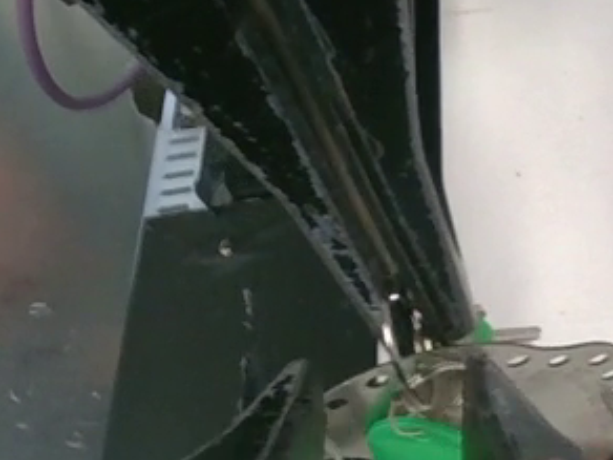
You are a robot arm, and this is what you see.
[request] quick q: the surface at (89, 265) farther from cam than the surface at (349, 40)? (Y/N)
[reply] Y
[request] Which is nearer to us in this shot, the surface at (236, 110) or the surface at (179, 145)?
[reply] the surface at (236, 110)
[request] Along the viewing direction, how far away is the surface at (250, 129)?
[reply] about 133 millimetres
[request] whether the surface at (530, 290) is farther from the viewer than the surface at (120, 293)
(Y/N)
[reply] N
